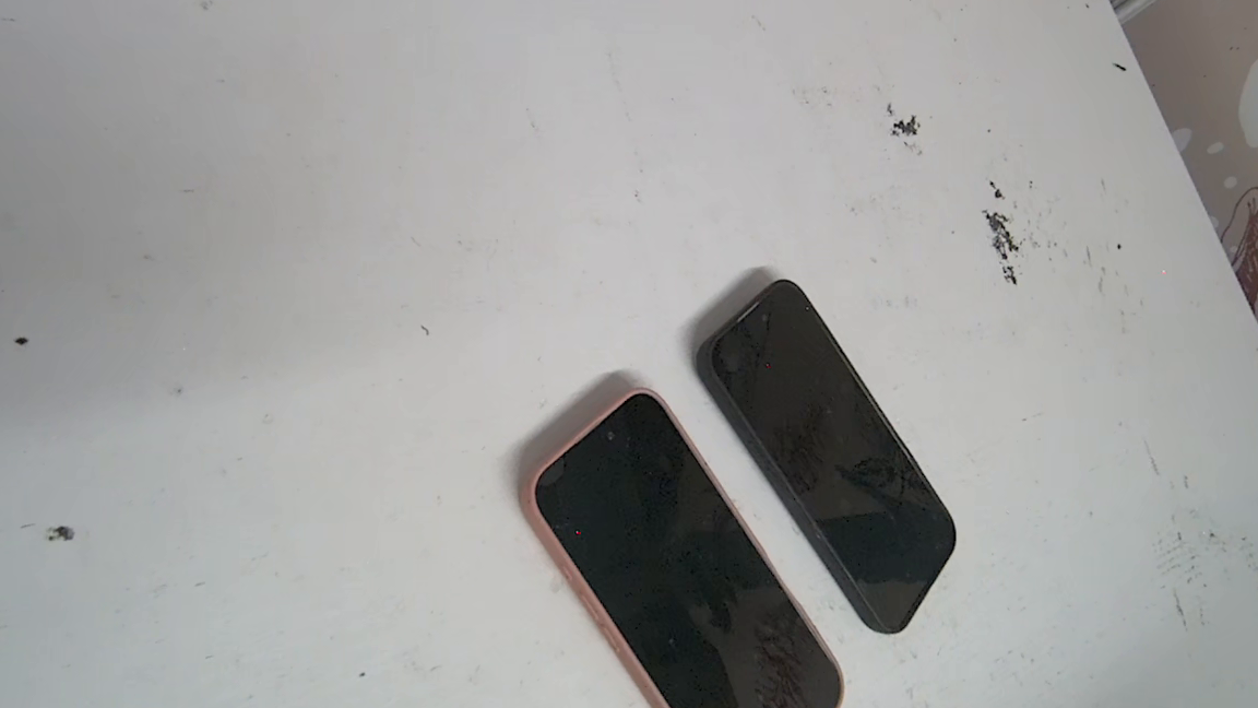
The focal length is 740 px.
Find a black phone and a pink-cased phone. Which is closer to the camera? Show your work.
Black phone: at (828, 458), depth ≈ 33.8 cm
Pink-cased phone: at (686, 605), depth ≈ 28.4 cm
Comparison: 28.4 < 33.8
Closer to the camera: pink-cased phone
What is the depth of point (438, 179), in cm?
30.4
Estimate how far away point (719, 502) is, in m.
0.30
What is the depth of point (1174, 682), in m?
0.41
